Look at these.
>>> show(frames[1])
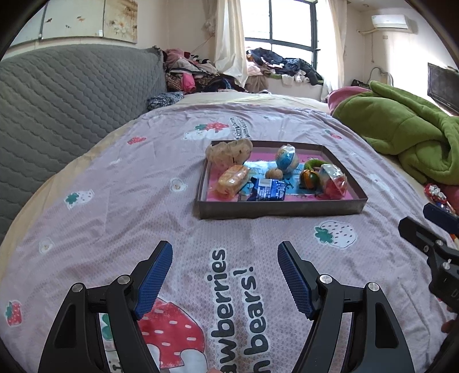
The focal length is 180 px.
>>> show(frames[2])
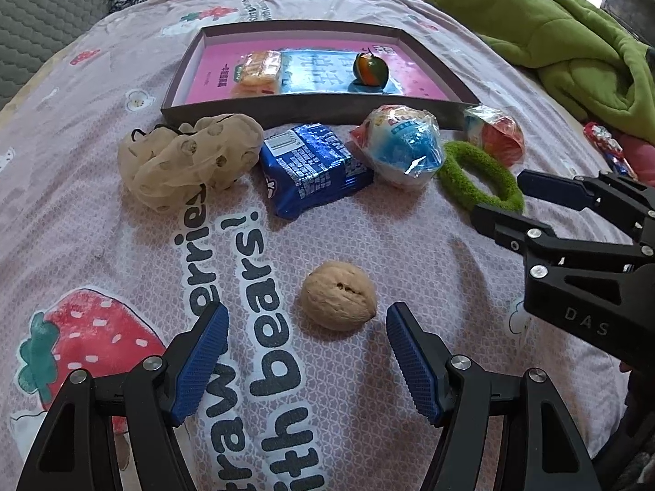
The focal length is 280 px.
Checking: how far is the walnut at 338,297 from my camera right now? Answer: 11 centimetres.
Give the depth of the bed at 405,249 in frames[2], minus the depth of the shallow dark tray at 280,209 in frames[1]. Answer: -10 centimetres.
